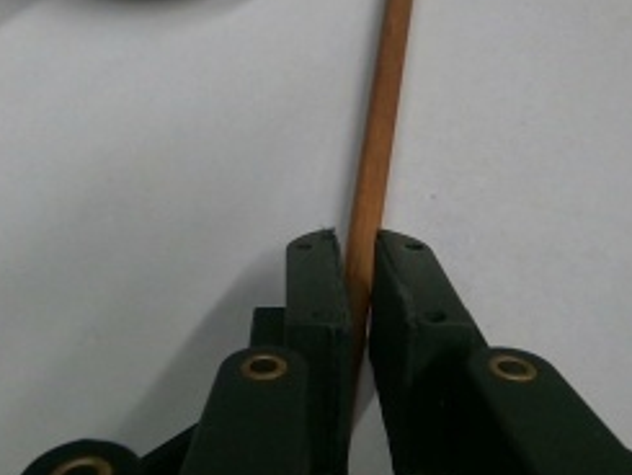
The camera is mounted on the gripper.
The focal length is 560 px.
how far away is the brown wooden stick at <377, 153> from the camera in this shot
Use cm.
The depth is 12.8 centimeters.
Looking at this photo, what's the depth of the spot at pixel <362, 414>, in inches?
I'd say 3.6 inches.
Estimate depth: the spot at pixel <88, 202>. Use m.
Somewhere near 0.118 meters.
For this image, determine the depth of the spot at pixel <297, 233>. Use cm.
Close to 11.9 centimeters.
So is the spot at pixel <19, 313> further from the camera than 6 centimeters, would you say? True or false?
True
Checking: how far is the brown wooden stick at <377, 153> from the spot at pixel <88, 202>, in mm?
I'd say 64 millimeters.
